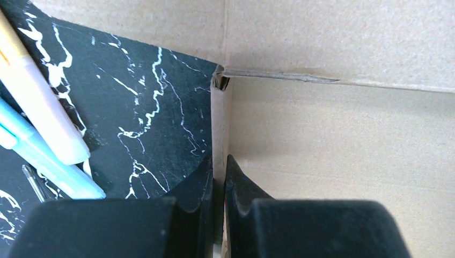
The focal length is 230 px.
- What's the distance from my viewpoint to the highlighter near <22, 79>? Give it in m. Use a full sentence.
- Measured from the camera, the highlighter near <22, 79> is 0.143 meters away.
- remaining fingertip advance to the blue marker near <21, 139>? Give it in m. Use a full sentence.
- Only counting the approach direction, the blue marker near <21, 139> is forward of the fingertip plane by 0.020 meters.
- What is the lateral distance, with direction, from the gripper tips to the box near <334, 139>? Give it in m. Use a full sentence.
- The left/right gap between the gripper fingers and the box near <334, 139> measures 0.073 meters to the right.
